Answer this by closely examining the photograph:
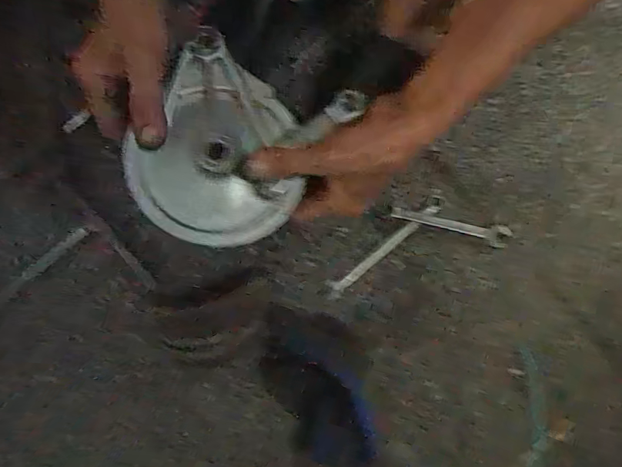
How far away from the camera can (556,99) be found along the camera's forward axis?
0.434m

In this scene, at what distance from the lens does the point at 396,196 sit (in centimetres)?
39.5

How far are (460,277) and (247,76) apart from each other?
0.801 feet

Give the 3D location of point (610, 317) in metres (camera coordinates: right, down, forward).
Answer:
(0.259, 0.072, 0.367)

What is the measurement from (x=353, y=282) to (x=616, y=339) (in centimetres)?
22.8

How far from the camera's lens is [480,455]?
341 mm

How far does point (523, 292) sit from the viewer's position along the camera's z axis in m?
0.376

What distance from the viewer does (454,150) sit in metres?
0.415

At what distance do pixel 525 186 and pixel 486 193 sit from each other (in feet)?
0.128

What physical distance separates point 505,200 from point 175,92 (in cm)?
29.7

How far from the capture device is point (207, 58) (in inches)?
13.44

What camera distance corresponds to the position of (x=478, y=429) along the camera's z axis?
1.142 ft

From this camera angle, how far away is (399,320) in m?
0.378

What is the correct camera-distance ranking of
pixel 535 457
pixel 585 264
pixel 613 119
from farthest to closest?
pixel 613 119 → pixel 585 264 → pixel 535 457

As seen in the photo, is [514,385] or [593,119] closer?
[514,385]

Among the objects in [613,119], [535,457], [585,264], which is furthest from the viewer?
[613,119]

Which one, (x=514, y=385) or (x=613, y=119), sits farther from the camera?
(x=613, y=119)

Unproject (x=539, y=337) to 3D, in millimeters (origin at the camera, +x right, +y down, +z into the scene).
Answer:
(194, 89, 365)

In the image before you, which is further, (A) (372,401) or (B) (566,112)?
(B) (566,112)

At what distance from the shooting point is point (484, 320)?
0.372 metres

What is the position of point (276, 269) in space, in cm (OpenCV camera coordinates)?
(-2.9, 3.1, 39.2)

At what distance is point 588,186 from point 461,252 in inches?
5.69

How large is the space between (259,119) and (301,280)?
14.1cm
